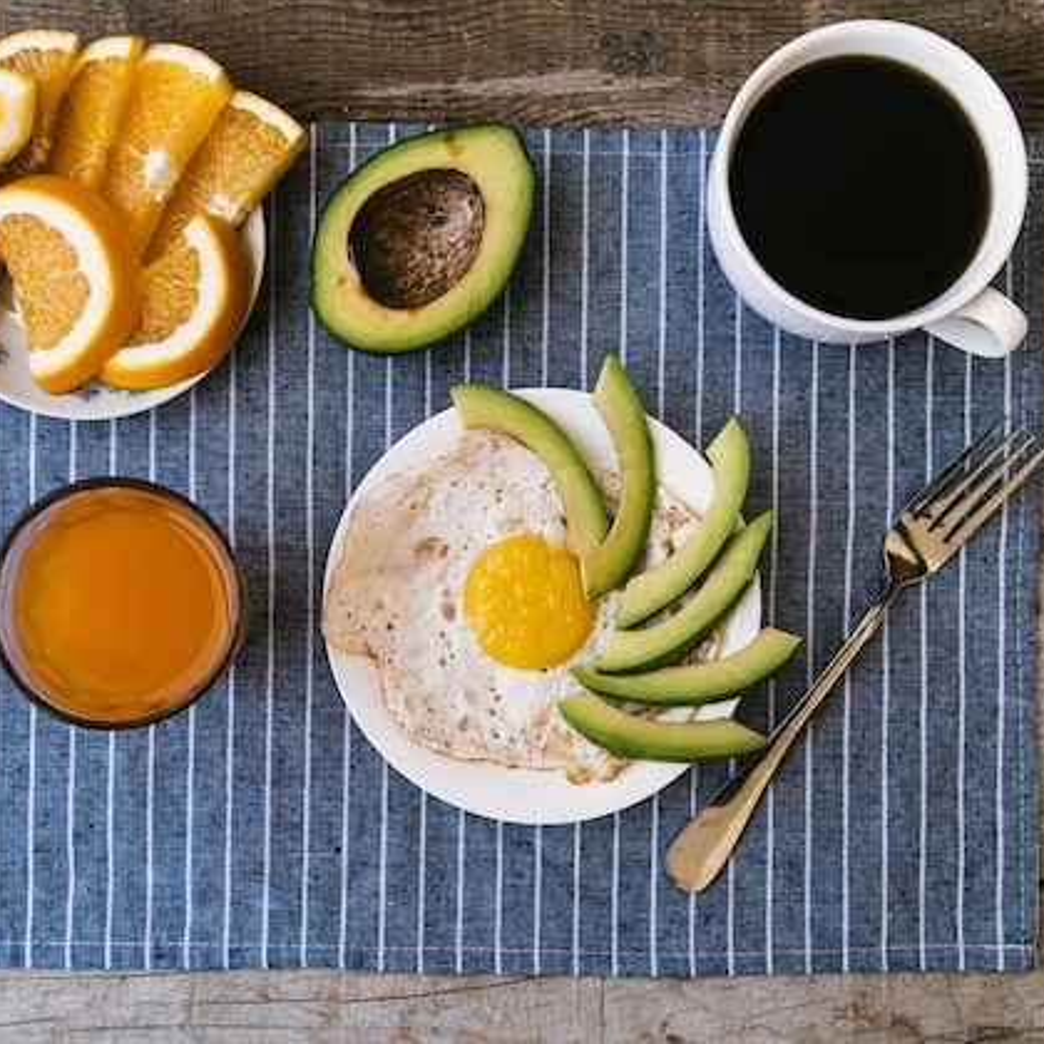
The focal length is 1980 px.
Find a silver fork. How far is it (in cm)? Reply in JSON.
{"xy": [906, 567], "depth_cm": 66.6}
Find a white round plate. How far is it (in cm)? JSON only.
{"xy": [490, 776], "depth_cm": 64.9}
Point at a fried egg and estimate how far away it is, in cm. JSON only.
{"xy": [480, 605], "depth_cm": 64.6}
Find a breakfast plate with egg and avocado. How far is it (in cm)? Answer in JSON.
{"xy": [550, 602], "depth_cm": 64.4}
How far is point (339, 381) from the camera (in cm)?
66.9
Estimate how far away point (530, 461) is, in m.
0.66
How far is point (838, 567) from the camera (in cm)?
67.1
